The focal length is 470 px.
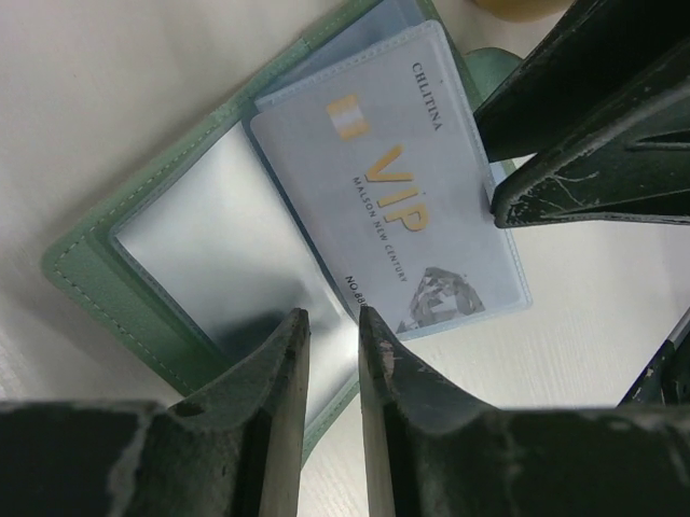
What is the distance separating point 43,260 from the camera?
11.0 cm

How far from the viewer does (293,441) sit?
106mm

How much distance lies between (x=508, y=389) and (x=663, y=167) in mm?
133

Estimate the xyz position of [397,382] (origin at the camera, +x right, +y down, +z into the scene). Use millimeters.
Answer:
(10, 23, 86)

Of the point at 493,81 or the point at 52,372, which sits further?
the point at 493,81

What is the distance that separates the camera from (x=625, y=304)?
0.933ft

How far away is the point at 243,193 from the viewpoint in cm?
13.7

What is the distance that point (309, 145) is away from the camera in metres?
0.131

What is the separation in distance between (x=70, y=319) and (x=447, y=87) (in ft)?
0.374

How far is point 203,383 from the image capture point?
0.421ft

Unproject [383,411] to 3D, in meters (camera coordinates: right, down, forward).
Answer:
(0.006, 0.025, 0.076)

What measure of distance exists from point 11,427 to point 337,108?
0.357 feet

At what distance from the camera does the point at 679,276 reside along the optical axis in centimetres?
32.7

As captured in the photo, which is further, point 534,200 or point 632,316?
point 632,316

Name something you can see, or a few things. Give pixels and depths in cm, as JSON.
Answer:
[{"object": "pale grey credit card", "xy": [402, 206], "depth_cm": 13.5}]

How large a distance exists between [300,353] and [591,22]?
0.389 ft

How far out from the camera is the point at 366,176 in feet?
0.435

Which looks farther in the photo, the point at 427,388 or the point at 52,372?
the point at 52,372
